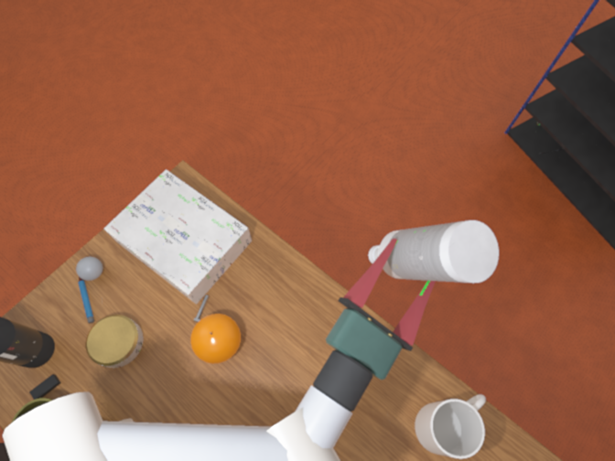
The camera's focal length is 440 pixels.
How far does the point at (483,391) lie from the point of view of this shot?
1605 millimetres

How far is the can @ (114,341) to the ball @ (89,268)?
142 millimetres

How far is the can @ (114,341) from where the picture was taken?
743 millimetres

How far does the point at (36,70) sit from the block @ (45,387)?
2017 millimetres

how far is the point at (253,365) from the point at (483,391) in real life
1183 millimetres

camera to the ball @ (89,268) distance pls
789 millimetres

Tell me which of the block @ (45,387) and the point at (567,292) is more distant from the lens.
the point at (567,292)

